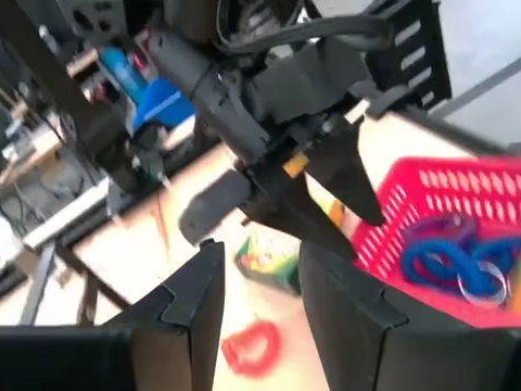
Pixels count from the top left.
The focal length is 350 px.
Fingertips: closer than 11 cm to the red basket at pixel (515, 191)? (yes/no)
No

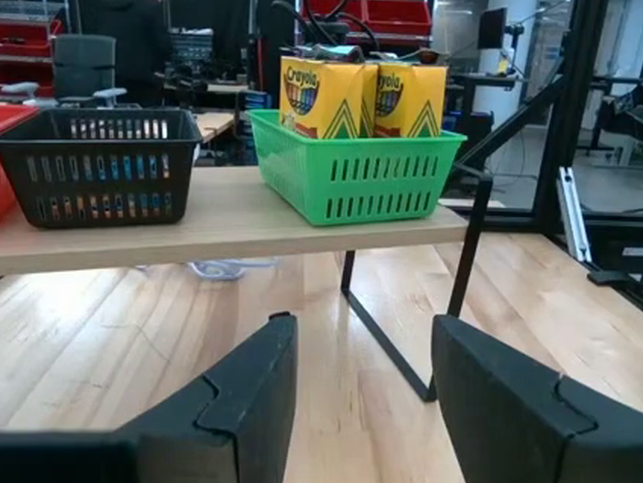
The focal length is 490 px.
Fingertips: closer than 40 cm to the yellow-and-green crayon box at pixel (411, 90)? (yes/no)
Yes

